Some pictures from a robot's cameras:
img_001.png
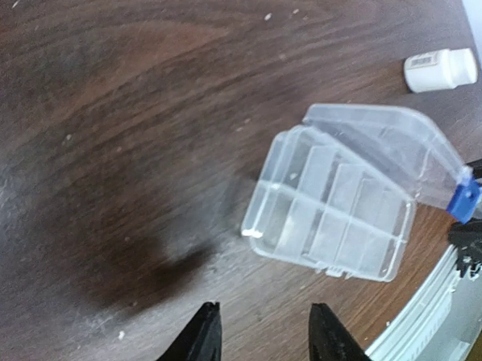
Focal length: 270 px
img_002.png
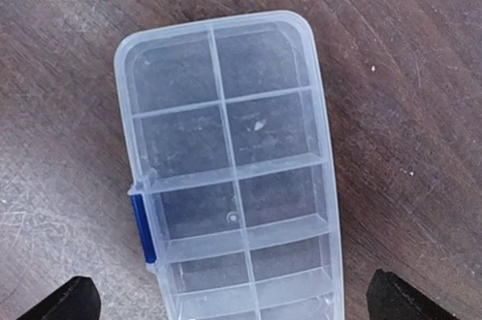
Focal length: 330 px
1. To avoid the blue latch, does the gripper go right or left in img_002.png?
right
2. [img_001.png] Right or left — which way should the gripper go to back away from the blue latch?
left
